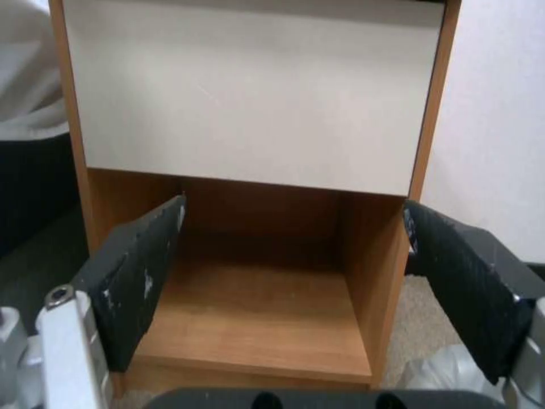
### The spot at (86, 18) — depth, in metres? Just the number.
0.270

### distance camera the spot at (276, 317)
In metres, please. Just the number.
0.490

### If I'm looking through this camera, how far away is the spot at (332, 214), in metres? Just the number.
0.656

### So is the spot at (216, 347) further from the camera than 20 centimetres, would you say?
Yes

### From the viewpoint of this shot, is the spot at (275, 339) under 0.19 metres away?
No

